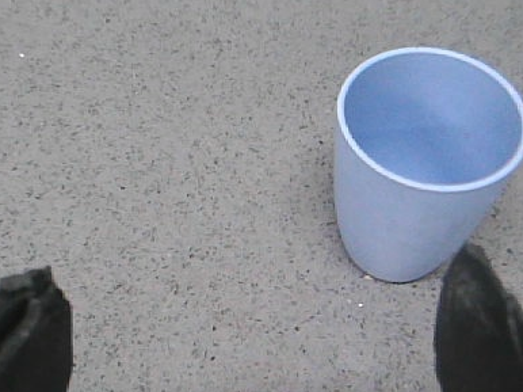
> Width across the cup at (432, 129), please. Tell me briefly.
The cup at (432, 129) is roughly 73 millimetres across.
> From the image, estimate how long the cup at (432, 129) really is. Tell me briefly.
At its longest, the cup at (432, 129) measures roughly 107 millimetres.
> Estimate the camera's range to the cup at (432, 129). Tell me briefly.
The cup at (432, 129) is at a depth of 331 millimetres.
